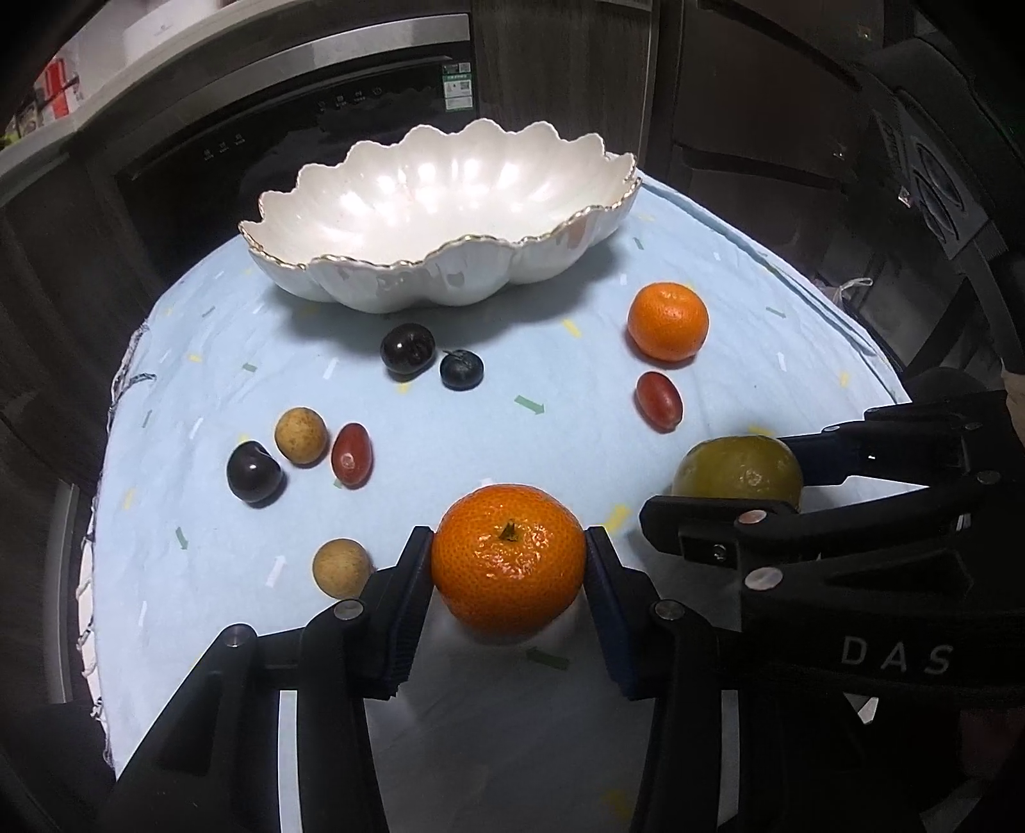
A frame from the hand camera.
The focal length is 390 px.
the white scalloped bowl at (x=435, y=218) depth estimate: 0.290 metres
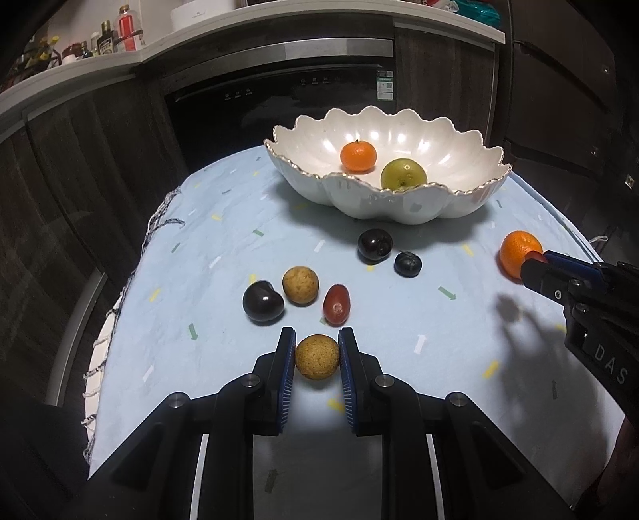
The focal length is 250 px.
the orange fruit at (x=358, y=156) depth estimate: 0.271 metres
